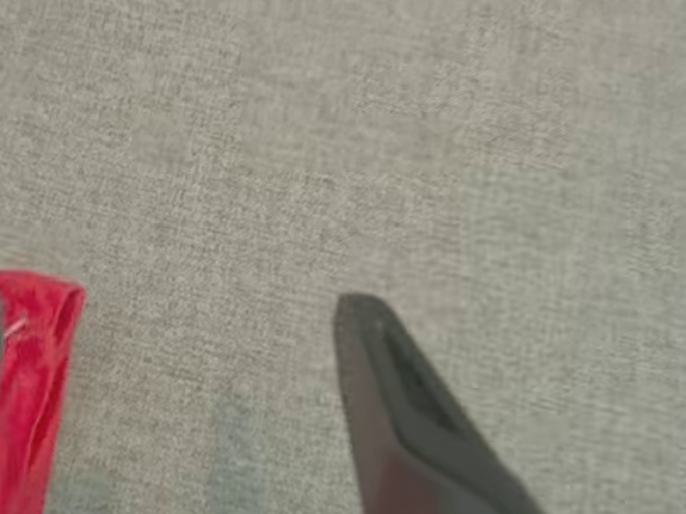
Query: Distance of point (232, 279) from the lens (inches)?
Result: 7.7 inches.
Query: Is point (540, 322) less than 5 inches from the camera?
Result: No.
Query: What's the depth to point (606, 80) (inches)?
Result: 9.7 inches.
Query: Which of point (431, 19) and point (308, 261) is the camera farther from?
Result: Point (431, 19).
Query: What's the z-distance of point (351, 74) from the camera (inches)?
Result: 8.7 inches.
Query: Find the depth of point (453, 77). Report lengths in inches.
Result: 9.1 inches.
